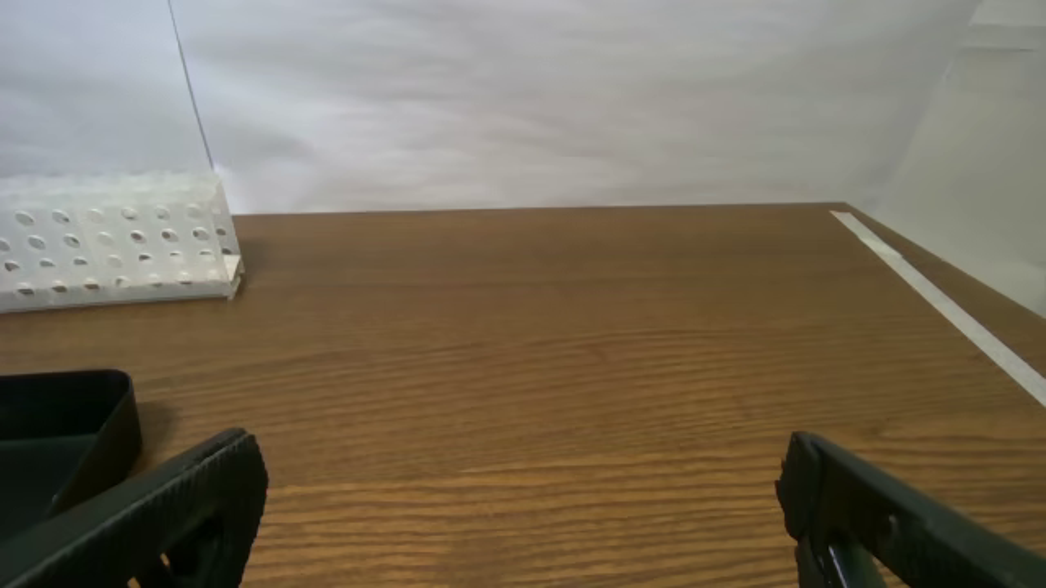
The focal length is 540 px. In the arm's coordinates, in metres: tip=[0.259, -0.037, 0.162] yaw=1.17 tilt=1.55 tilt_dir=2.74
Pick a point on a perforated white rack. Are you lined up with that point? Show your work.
Perforated white rack: pixel (115, 239)
Where the gripper would land if lowered straight down: below the picture
Offset right in the picture: about -0.313 m
Offset up in the picture: about 0.298 m
Picture right, in the arm's axes = (cos(yaw), sin(yaw)) = (cos(1.17), sin(1.17)) = (0.390, 0.921)
Picture up, in the arm's axes = (-sin(yaw), cos(yaw)) = (-0.921, 0.390)
Move = offset right * picture right + offset up * picture up = -0.313 * (0.390, 0.921) + 0.298 * (-0.921, 0.390) = (-0.397, -0.172) m
Target = tip + move = (0.259, -0.037) + (-0.397, -0.172) = (-0.138, -0.209) m
Distance to move = sqrt((-0.397)^2 + (-0.172)^2) = 0.433 m
Lined up (within 0.02 m)? 0.433 >= 0.02, so no
